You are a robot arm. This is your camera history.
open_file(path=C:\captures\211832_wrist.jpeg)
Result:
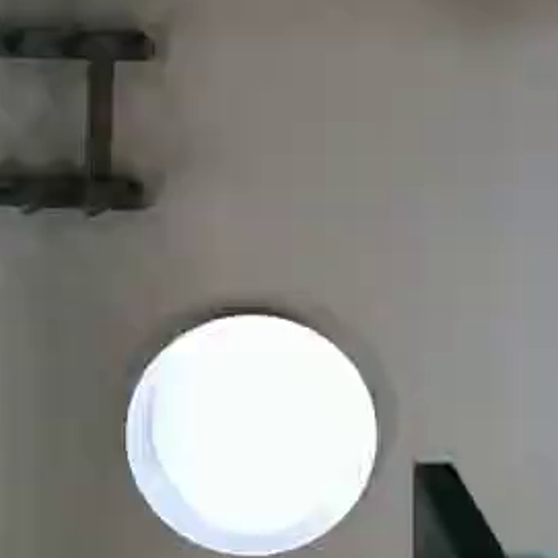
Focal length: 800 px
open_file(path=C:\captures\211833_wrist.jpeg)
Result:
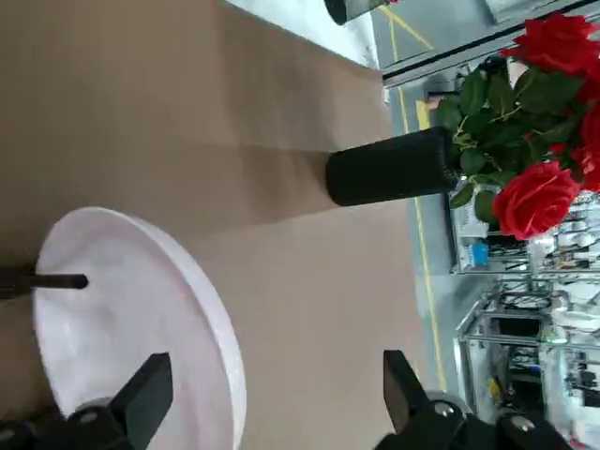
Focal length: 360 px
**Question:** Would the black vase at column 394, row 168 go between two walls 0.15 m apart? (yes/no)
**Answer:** Yes

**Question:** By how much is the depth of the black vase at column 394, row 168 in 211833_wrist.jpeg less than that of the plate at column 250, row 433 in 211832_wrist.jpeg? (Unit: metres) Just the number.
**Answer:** 0.08

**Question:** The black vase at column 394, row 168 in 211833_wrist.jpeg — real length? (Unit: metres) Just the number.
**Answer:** 0.20

